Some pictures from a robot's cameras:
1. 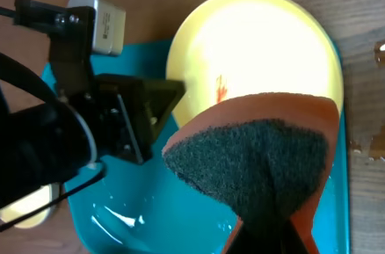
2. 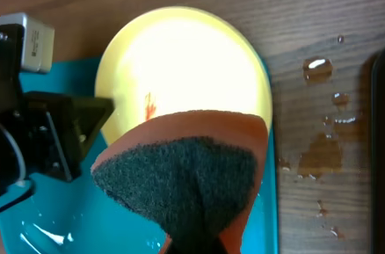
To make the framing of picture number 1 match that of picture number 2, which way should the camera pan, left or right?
right

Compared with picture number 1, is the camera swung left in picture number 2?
no

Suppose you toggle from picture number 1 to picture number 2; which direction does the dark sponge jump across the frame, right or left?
left

